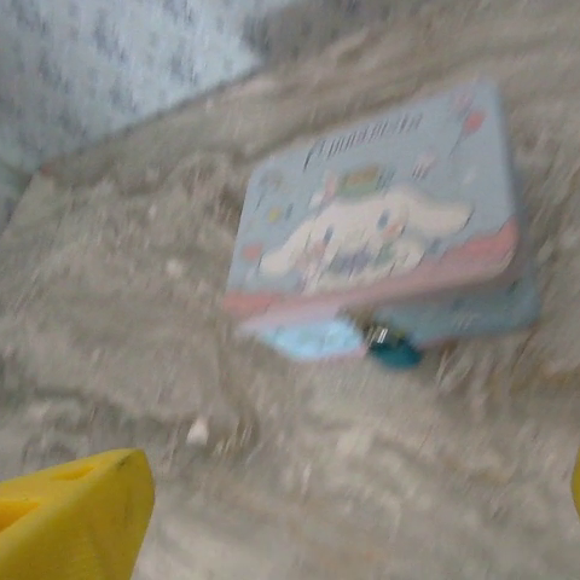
How far ahead of the fingertips is the tin at x=381, y=231, measured along the gripper's pointing direction (inches)?
7 inches.
Tell me the along-axis distance from the gripper's tips to the padlock at x=393, y=351. In inches, please.
6 inches.
